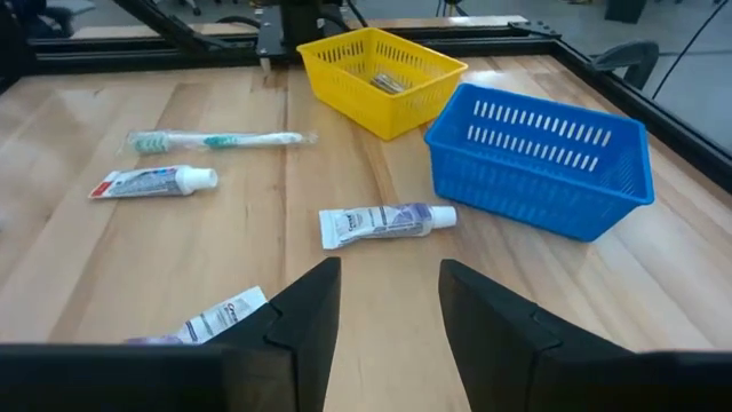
how much do we shift the wrist sideways to center the fingers on the blue slatted bin at (540, 160) -> Right by 15.4 cm.
how much do we shift the wrist sideways to center the fingers on the yellow bin at (361, 53) -> Left by 1.3 cm.
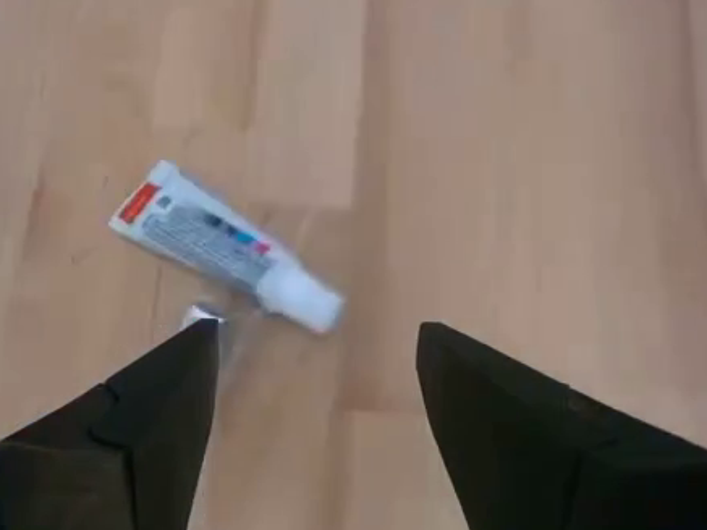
how much do we shift the wrist sideways to center the fingers on the cap at (295, 296) -> Left by 0.5 cm.
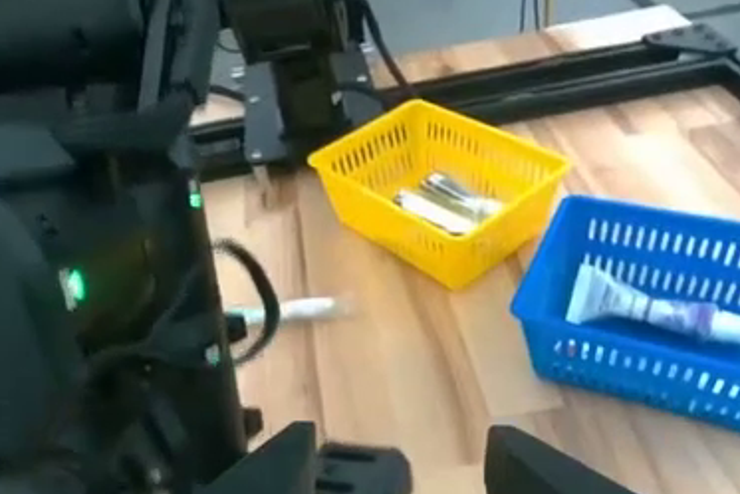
how much do we shift the wrist sideways to center the fingers on the yellow bin at (423, 137) -> Right by 4.3 cm.
